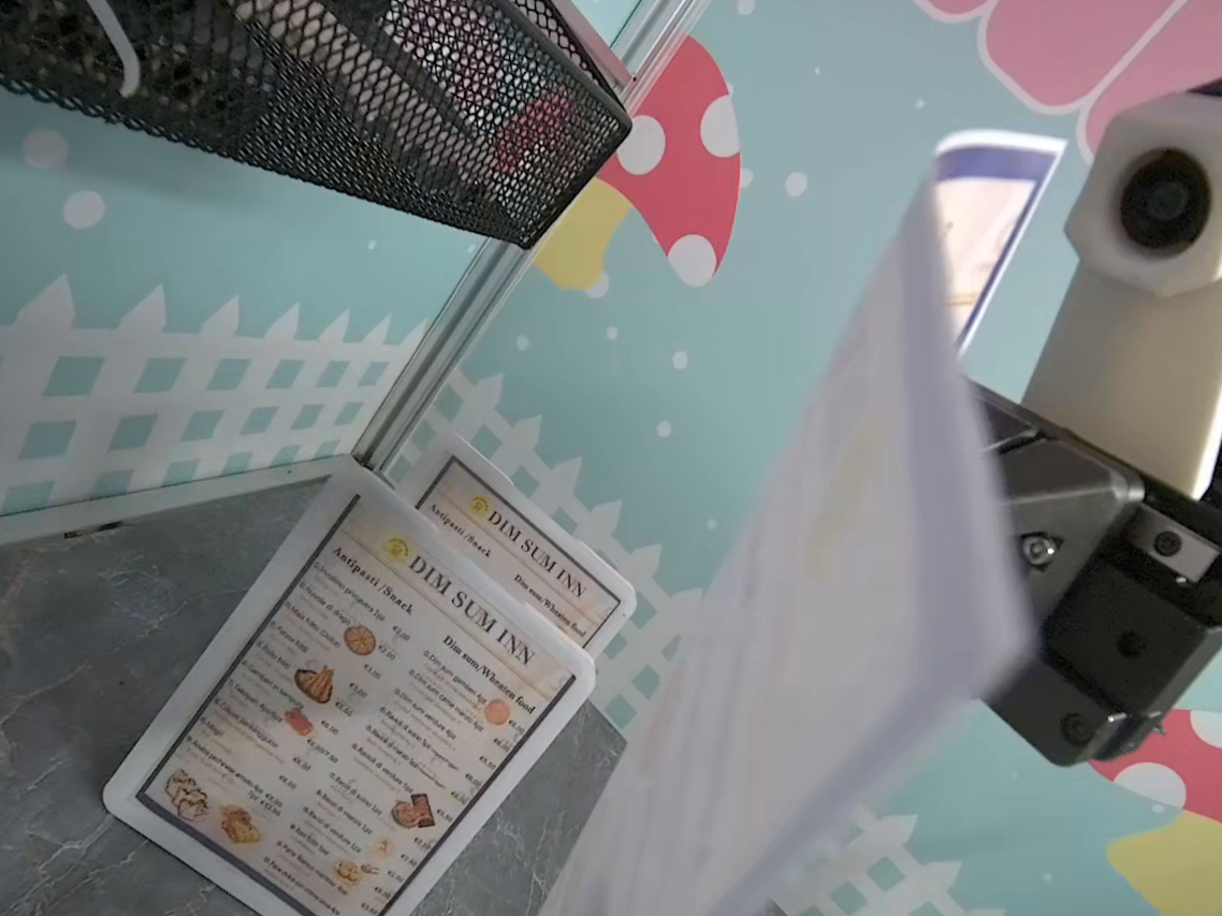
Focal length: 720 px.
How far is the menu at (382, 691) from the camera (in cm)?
38.8
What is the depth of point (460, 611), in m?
0.373
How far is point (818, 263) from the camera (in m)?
0.651
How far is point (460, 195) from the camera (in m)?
0.319
